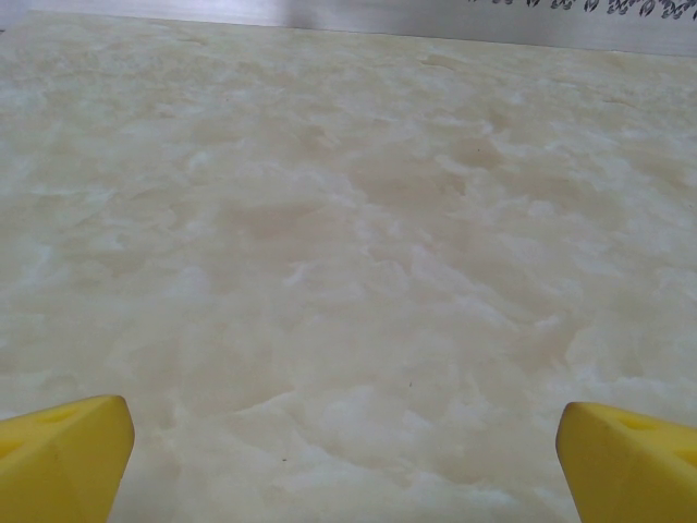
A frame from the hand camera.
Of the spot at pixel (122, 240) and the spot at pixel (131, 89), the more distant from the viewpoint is the spot at pixel (131, 89).
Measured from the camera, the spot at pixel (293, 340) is 17.7 centimetres away.
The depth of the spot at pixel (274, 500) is 13.6 centimetres.
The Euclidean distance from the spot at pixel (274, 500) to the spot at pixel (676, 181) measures 31.9 centimetres.
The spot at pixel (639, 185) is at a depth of 28.0 centimetres.
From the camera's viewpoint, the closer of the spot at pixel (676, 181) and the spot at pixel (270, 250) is the spot at pixel (270, 250).
